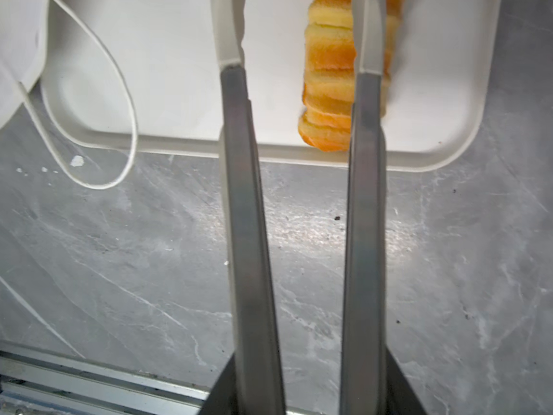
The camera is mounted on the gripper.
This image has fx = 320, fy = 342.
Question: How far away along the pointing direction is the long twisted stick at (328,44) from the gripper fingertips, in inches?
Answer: Around 4.8 inches forward.

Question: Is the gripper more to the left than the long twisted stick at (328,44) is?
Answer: Yes.

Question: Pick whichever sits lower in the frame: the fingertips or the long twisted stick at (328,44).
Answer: The fingertips are lower in the frame.

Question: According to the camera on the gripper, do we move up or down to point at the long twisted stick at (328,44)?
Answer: Go up.

